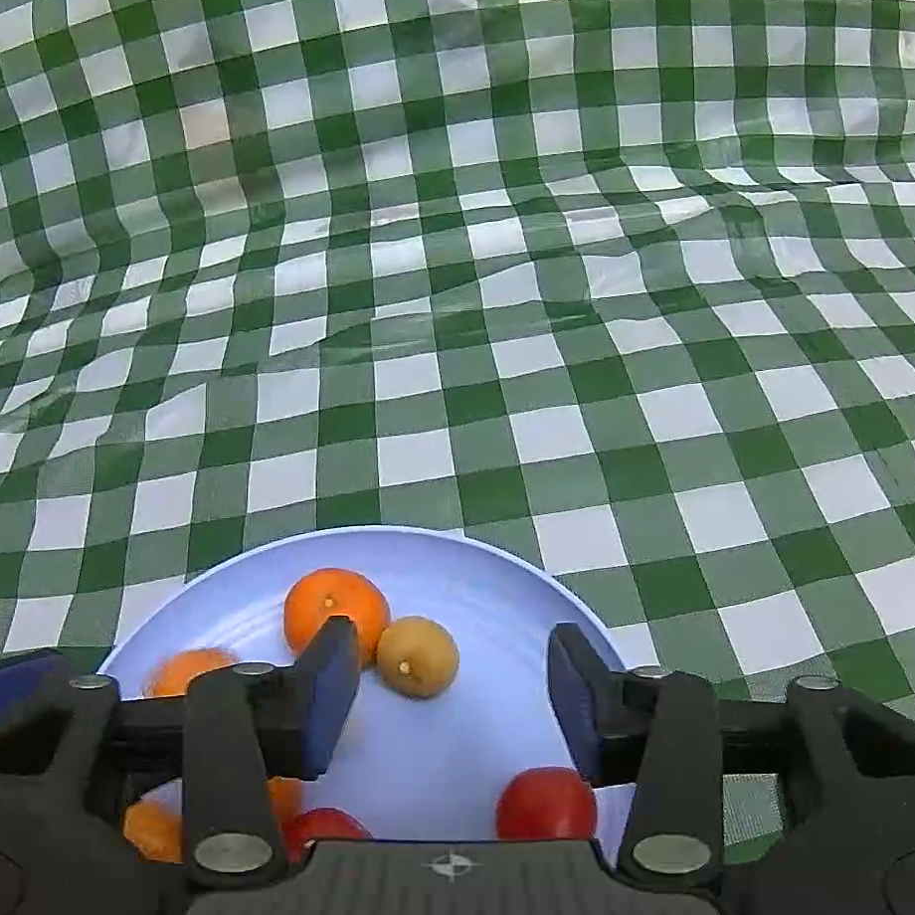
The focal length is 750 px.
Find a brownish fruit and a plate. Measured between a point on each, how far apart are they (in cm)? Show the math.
Brownish fruit: at (419, 657), depth ≈ 23.4 cm
Plate: at (511, 583), depth ≈ 25.4 cm
Gap in the image plane ≈ 3.8 cm
Depth gap = 25.4 - 23.4 = 2.0 cm
Distance = sqrt(gap in the image plane^2 + depth gap^2) = sqrt(3.8^2 + 2.0^2) = 4.3 cm
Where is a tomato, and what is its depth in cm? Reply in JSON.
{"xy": [546, 804], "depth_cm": 19.1}
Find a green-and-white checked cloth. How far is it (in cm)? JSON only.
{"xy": [561, 245], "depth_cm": 42.3}
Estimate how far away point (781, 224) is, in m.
0.412
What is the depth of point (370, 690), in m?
0.249
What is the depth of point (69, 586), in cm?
30.5
